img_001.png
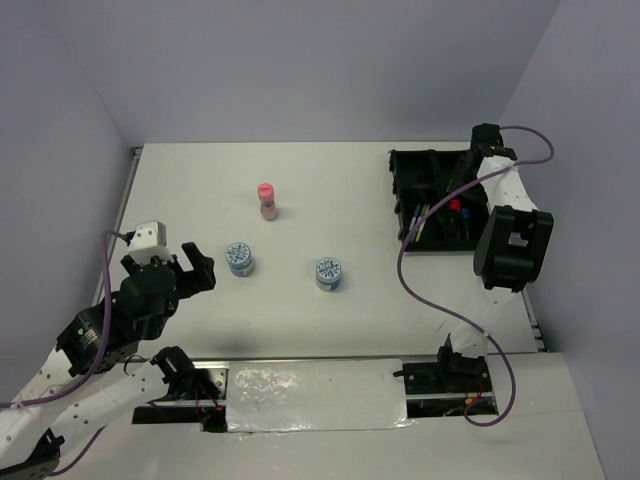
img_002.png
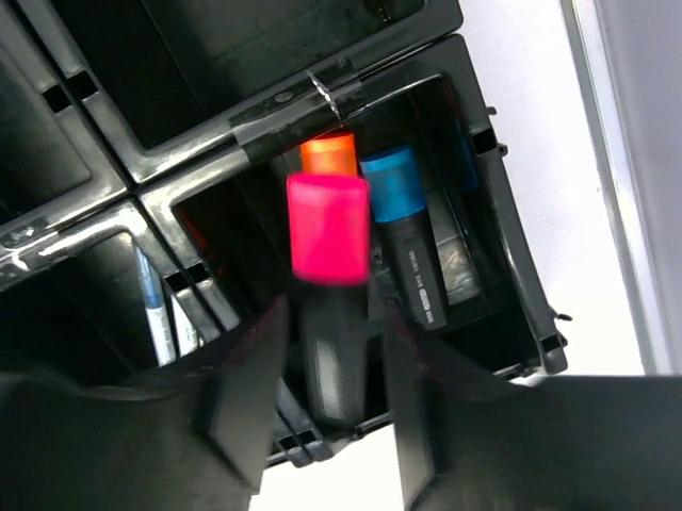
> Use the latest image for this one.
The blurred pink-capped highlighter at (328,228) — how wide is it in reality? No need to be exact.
0.03 m
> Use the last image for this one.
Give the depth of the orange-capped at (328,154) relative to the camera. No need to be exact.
0.19 m
